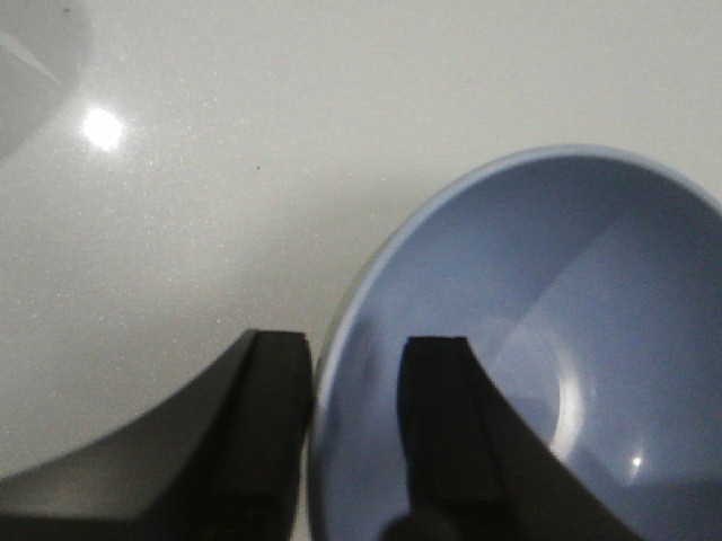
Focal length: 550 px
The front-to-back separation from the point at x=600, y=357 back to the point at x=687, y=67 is 4.2 cm.
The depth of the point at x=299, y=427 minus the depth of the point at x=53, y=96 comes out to -12.5 cm.
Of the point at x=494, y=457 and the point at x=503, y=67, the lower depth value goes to the point at x=494, y=457.
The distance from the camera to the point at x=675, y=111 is 21.2 cm.
